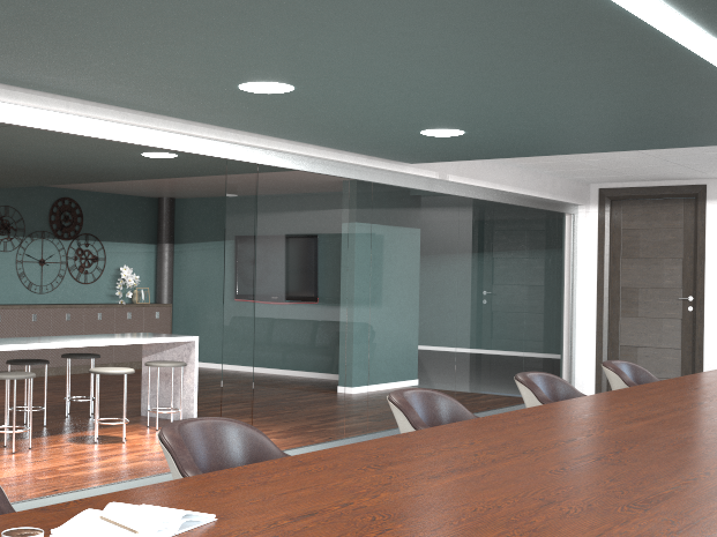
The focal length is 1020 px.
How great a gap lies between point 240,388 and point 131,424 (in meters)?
2.25

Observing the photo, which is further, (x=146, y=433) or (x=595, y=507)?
(x=146, y=433)

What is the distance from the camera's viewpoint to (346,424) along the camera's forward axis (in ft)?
23.1

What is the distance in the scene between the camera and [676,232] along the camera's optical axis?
995 cm

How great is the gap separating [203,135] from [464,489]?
12.2 feet

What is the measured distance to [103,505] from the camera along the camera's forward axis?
6.82ft

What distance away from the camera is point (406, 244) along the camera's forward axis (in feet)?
25.2

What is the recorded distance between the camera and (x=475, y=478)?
2492 mm

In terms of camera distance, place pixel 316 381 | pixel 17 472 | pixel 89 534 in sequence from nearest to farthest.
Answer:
pixel 89 534, pixel 17 472, pixel 316 381

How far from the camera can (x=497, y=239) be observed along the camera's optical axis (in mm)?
8901

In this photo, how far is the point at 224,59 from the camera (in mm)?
3985

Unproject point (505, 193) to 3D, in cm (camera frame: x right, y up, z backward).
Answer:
(127, 65, -897)

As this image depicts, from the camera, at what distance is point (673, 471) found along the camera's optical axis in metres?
2.67

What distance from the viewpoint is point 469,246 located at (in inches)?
334

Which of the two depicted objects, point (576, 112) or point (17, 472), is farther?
point (17, 472)

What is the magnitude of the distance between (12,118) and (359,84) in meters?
1.64

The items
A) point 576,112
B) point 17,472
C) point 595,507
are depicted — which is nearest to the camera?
point 595,507

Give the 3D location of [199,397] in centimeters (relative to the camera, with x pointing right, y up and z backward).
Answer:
(-156, -126, -992)

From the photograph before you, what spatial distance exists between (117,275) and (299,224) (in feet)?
22.9

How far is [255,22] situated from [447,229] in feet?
16.1

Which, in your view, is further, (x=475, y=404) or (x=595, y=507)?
(x=475, y=404)

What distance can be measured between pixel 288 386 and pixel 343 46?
10.4 feet

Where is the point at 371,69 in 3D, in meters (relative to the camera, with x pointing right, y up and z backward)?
(0.05, 0.80, -4.16)
